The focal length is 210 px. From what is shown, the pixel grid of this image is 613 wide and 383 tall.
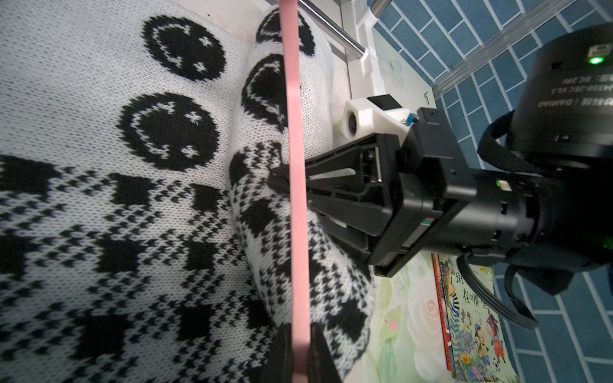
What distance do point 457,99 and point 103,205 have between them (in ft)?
2.576

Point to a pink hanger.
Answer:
(295, 148)

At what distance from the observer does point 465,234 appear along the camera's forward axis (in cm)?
11.8

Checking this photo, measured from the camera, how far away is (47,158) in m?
0.116

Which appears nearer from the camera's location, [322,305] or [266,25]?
[322,305]

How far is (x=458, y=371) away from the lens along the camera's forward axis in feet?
0.932

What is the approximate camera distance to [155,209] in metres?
0.136

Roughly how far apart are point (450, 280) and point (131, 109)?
1.436 feet

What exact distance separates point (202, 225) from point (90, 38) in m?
0.140

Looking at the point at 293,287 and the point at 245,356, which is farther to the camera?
the point at 245,356

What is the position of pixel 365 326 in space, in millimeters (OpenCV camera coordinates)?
(37, 70, 124)

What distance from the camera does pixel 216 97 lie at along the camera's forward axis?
0.600 feet

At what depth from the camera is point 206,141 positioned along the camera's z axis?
0.167 metres

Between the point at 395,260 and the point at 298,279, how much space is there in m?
0.090

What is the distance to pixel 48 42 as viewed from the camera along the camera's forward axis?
0.427 ft

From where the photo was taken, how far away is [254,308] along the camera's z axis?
0.149 m

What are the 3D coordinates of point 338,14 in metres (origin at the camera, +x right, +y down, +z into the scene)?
(0.069, -0.329, 0.407)
